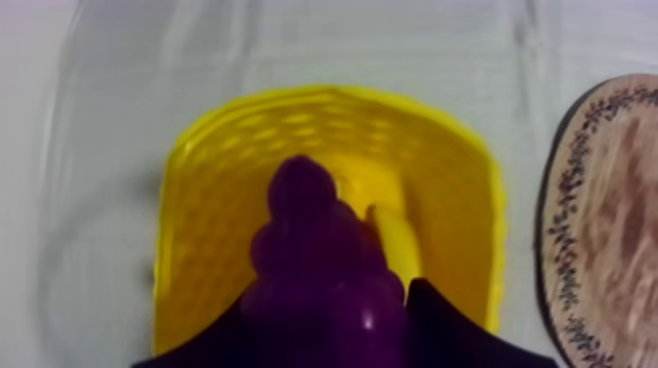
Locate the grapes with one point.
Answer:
[313,235]

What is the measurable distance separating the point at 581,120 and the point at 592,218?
8.8cm

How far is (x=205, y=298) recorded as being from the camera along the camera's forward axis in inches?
9.29

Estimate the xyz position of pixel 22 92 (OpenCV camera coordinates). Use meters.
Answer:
(-0.362, -0.113, 0.328)

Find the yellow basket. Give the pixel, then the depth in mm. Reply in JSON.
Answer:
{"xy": [220, 201], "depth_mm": 248}

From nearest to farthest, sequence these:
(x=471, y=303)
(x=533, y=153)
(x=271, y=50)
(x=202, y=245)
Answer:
(x=471, y=303), (x=202, y=245), (x=533, y=153), (x=271, y=50)

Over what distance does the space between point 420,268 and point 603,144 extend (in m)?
0.21

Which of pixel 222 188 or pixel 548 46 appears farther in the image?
pixel 548 46

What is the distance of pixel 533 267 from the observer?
28.1 cm

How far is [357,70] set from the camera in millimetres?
324

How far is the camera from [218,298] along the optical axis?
0.809ft

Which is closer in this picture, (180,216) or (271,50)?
(180,216)

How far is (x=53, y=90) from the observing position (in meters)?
0.36

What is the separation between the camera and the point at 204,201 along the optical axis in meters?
0.23

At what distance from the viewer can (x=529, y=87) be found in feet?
0.98

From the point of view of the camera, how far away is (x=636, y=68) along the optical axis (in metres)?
0.28

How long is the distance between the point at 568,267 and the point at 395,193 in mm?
168

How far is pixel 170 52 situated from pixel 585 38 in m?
0.42

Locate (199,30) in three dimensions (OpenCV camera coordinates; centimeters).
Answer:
(-13.2, -16.0, 34.6)
